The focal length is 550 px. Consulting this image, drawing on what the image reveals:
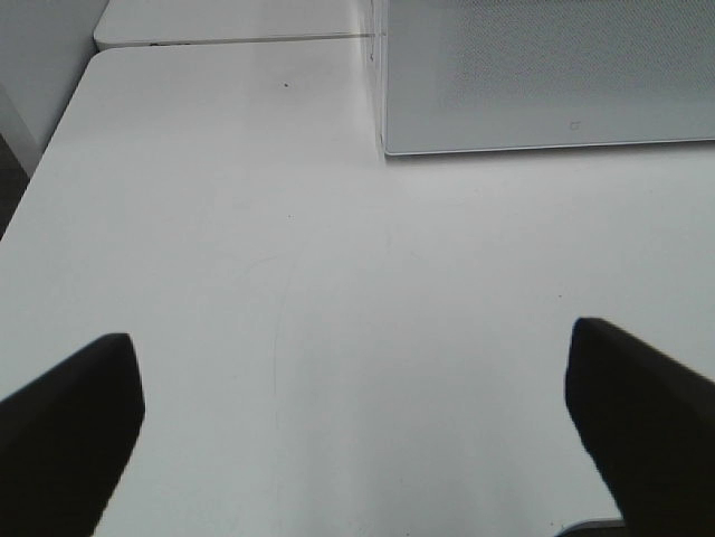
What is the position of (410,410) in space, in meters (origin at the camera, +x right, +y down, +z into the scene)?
(0.036, 0.109, 0.365)

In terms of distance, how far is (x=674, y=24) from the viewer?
43.4 cm

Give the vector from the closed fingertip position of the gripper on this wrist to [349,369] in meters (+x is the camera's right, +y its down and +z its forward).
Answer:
(-0.004, 0.056, 0.266)

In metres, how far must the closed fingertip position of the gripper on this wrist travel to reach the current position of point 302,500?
0.243

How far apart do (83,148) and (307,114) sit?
23.4cm

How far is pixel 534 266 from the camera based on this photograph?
438 millimetres

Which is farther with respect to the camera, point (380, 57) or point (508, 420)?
point (380, 57)

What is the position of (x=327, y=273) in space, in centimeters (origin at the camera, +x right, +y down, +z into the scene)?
(-2.2, 2.4, 44.5)

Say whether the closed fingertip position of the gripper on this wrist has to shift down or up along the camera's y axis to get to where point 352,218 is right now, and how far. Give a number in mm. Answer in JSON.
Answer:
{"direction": "up", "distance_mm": 54}

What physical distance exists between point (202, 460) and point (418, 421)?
139mm

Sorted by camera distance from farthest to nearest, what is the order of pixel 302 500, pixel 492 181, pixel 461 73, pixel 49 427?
pixel 492 181 → pixel 461 73 → pixel 302 500 → pixel 49 427

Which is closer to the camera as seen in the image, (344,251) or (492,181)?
(344,251)

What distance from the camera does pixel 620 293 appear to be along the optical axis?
41.7cm

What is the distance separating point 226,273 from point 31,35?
0.365m

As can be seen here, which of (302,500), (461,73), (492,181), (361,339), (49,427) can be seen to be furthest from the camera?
(492,181)

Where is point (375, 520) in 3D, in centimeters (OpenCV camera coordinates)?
(1.2, 15.9, 32.1)

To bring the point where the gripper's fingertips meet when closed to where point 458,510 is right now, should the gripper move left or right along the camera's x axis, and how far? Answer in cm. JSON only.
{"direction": "right", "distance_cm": 6.0}

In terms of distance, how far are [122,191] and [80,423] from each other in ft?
1.539

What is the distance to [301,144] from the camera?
0.560 metres

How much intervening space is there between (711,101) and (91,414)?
55.1cm

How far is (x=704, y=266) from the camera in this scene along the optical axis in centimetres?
43.0

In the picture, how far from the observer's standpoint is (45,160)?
56.5 centimetres

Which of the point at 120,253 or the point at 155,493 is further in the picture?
the point at 120,253

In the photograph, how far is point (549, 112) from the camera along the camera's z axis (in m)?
0.490

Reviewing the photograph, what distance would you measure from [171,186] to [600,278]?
386 millimetres

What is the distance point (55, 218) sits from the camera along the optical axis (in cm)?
50.5

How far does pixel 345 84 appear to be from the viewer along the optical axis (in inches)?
24.77
